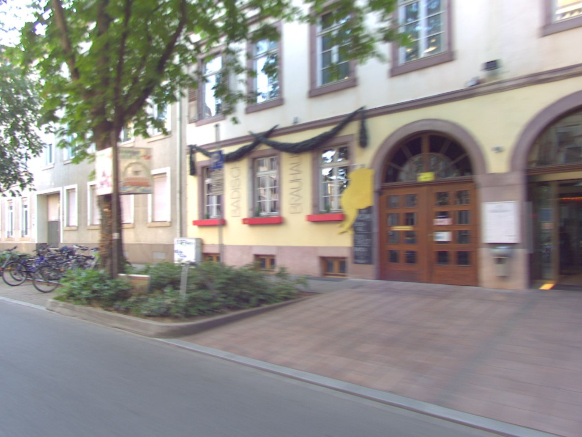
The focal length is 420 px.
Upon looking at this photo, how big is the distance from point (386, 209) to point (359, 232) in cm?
92

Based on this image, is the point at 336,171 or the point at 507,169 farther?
the point at 336,171

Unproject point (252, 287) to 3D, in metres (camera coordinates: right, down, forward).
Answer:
(-0.72, 1.27, 7.87)

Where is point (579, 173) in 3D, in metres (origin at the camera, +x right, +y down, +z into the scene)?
(6.42, -0.96, 10.26)

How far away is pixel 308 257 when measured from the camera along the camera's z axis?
12.3 m

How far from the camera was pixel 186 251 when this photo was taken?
48.7ft

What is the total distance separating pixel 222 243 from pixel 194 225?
1378 millimetres

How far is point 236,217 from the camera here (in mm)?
13946

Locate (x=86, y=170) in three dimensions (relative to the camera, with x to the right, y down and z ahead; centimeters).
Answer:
(-1016, -234, 1998)

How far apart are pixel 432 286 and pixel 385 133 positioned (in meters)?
3.84

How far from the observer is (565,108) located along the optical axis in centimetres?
905

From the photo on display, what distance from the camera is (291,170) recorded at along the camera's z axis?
12756mm

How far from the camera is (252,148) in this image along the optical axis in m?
13.5

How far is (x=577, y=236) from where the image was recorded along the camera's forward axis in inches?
538

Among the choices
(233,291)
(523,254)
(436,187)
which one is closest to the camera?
(233,291)

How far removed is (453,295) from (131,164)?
6.83m

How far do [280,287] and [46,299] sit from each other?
5630 mm

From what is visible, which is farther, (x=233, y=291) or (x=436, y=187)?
(x=436, y=187)

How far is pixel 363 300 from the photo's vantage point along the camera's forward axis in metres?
8.38

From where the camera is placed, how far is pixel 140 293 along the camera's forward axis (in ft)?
24.4

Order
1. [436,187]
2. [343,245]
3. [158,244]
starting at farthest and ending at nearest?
1. [158,244]
2. [343,245]
3. [436,187]

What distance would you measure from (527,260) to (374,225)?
338 centimetres

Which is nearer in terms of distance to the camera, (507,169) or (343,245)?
(507,169)
